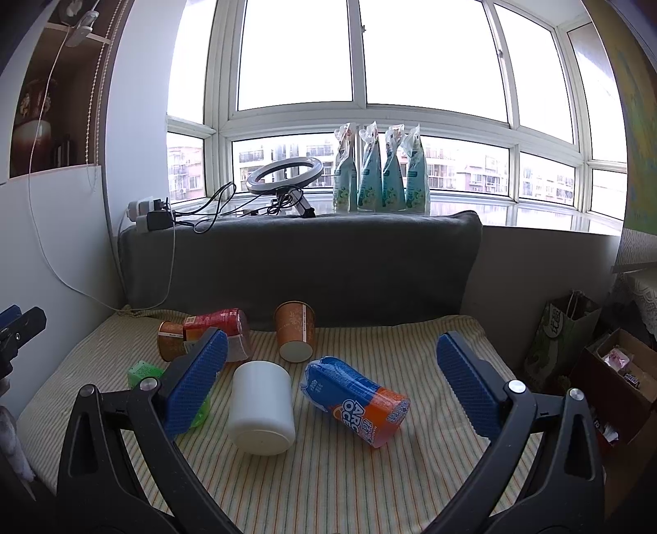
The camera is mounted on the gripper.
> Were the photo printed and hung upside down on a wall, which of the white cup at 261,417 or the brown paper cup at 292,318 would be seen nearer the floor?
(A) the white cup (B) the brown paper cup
(B) the brown paper cup
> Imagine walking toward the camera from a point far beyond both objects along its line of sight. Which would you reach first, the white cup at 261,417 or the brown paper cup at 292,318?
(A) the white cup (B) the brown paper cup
(B) the brown paper cup
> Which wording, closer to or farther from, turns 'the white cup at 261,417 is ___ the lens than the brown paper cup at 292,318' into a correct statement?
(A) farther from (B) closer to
(B) closer to
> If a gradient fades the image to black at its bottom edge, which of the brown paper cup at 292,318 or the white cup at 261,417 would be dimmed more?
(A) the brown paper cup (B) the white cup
(B) the white cup
